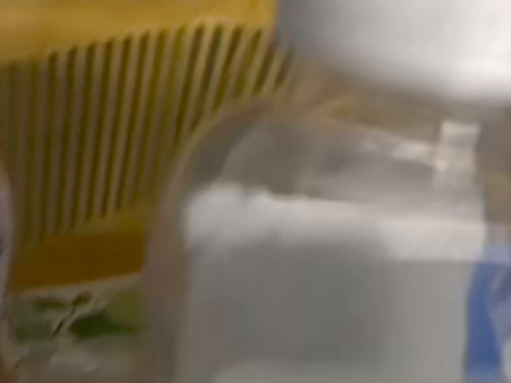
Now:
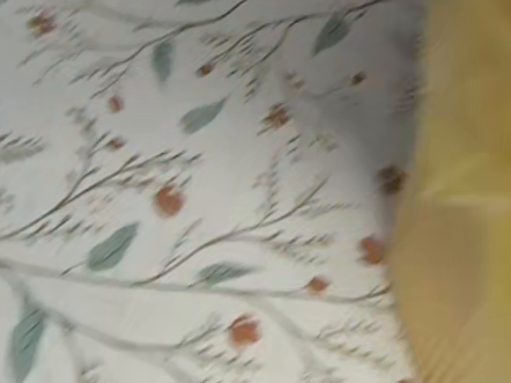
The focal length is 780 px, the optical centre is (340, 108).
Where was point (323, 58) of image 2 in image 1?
out of view
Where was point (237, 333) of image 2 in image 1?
out of view
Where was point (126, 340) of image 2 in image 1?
out of view
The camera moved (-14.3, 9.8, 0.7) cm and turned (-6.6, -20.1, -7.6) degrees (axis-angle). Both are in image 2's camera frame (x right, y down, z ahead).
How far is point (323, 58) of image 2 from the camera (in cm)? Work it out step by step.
In image 1: out of view, so can't triangulate
Depth by eye: about 45.3 cm
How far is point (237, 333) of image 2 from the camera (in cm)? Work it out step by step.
In image 1: out of view, so can't triangulate
Depth by eye: about 36.9 cm
